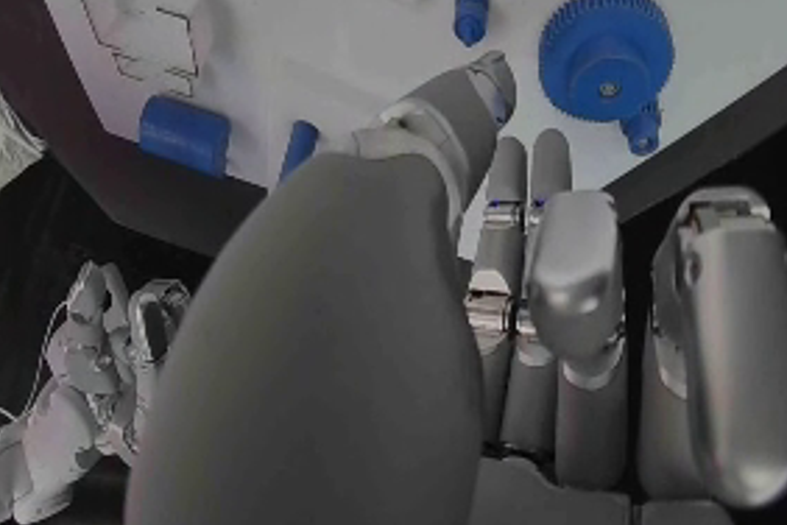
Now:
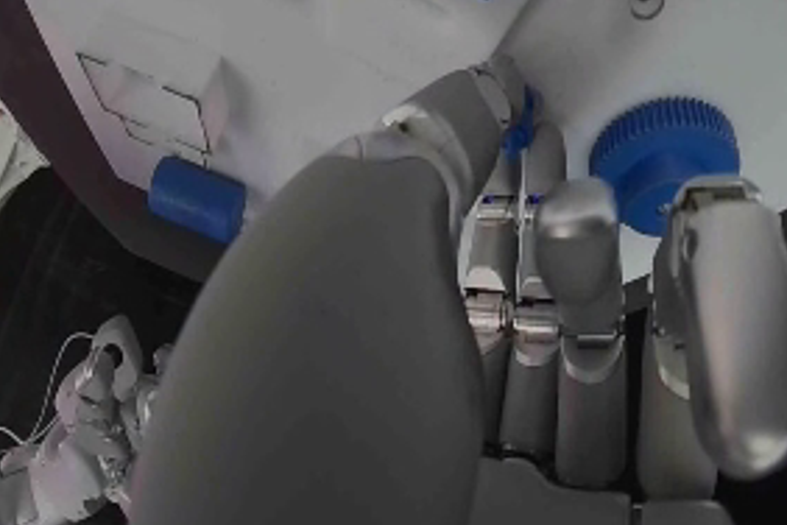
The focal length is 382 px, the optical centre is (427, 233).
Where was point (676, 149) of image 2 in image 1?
[612, 31]
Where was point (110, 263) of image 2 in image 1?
[96, 247]
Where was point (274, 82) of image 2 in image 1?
[256, 2]
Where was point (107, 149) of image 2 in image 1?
[97, 99]
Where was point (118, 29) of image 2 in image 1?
out of view
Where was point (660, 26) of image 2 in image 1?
out of view
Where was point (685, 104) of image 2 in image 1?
out of view
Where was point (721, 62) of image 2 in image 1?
out of view
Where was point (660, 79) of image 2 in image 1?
out of view
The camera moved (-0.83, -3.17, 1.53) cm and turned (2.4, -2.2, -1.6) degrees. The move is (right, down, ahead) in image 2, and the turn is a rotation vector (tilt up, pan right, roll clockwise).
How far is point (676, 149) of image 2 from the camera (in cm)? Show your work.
Match in image 1: (612, 31)
Lens distortion: too large to triangulate
Depth by eye ≈ 11.3 cm
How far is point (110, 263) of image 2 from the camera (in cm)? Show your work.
Match in image 1: (96, 247)
Lens distortion: too large to triangulate
Depth by eye ≈ 101.4 cm
